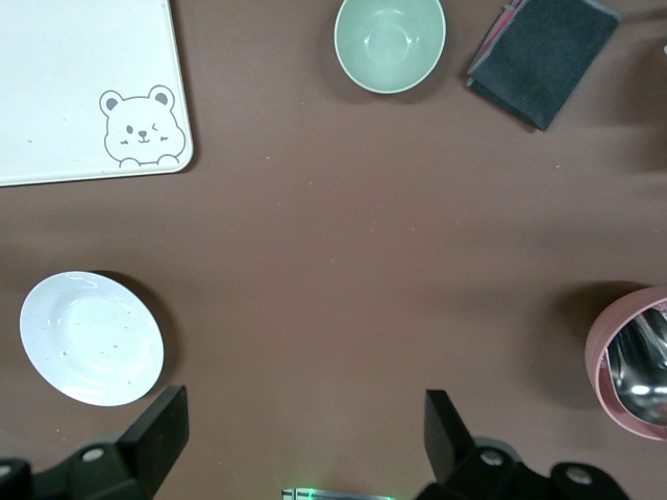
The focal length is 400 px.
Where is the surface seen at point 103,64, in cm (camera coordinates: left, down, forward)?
(30.3, -24.4, 52.0)

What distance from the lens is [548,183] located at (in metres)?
0.515

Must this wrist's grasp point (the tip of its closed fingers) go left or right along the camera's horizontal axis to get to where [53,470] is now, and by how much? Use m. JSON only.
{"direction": "left", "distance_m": 0.064}

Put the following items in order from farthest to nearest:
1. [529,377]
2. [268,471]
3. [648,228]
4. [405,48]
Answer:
[268,471] > [529,377] > [648,228] > [405,48]

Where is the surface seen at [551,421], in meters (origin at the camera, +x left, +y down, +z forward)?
(-0.327, 0.257, 0.606)

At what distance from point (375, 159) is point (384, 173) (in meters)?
0.021

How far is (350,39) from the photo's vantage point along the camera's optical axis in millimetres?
467

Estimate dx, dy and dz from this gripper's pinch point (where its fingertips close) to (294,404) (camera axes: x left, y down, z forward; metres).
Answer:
(0.055, 0.183, 0.475)

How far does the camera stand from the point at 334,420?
0.640 metres

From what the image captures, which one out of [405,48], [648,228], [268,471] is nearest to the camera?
[405,48]

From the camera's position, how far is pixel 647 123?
19.12 inches

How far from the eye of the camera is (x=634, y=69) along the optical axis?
1.546 feet

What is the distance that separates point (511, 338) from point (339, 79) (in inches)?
16.76

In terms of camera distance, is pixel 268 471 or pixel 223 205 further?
pixel 268 471

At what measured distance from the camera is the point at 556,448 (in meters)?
0.617

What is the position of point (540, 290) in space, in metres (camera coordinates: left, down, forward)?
(-0.282, 0.053, 0.553)

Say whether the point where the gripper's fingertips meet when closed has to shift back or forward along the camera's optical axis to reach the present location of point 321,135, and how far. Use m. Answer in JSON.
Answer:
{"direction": "forward", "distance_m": 0.360}

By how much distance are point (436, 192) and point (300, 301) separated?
24.5 cm

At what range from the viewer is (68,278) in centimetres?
58.0

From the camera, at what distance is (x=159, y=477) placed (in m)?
0.127

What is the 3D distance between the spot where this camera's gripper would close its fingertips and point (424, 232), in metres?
0.413

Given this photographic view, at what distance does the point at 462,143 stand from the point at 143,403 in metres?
0.638

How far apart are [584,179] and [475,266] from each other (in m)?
0.173

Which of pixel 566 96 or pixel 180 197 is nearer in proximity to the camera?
pixel 566 96

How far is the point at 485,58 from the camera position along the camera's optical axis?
1.515 feet

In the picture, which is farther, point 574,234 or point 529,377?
point 529,377

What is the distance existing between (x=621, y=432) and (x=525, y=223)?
1.193ft
